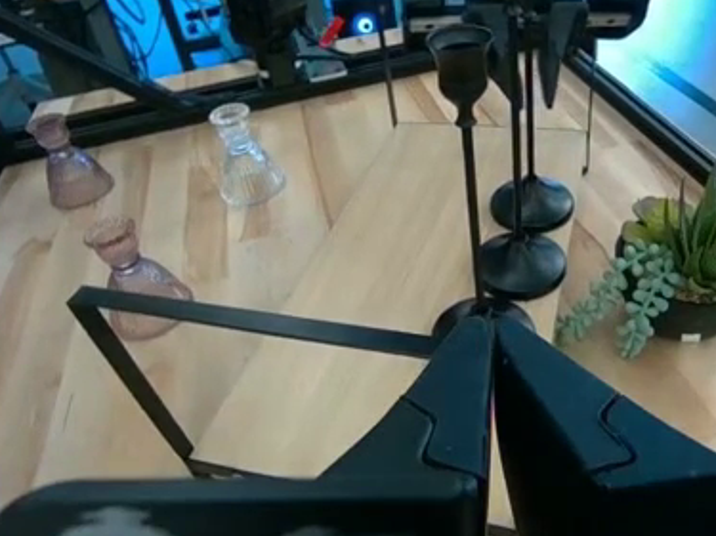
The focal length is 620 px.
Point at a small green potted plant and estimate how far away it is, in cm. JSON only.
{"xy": [705, 252], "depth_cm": 39.3}
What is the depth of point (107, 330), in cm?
28.7
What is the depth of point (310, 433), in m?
0.37
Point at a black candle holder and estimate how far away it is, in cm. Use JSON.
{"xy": [459, 42], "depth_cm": 36.8}
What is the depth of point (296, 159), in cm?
70.9
